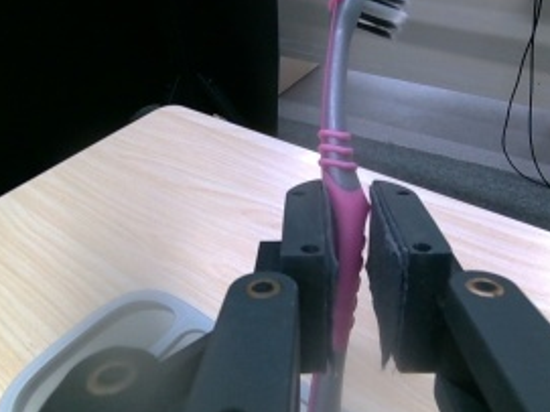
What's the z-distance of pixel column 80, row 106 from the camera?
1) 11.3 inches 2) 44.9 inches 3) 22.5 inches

2

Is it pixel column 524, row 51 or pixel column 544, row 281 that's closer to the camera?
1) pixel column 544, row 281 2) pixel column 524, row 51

1

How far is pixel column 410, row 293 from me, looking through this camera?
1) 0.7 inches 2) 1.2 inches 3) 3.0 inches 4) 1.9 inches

3

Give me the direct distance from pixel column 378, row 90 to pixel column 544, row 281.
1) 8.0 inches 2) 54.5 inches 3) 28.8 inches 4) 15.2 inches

2

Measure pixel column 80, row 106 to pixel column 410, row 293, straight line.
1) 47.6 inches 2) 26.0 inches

1

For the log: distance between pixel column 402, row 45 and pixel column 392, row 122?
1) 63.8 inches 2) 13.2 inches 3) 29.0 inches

2

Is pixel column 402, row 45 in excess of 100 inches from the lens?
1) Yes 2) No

2

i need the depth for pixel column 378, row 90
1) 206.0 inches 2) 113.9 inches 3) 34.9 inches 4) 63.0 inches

4

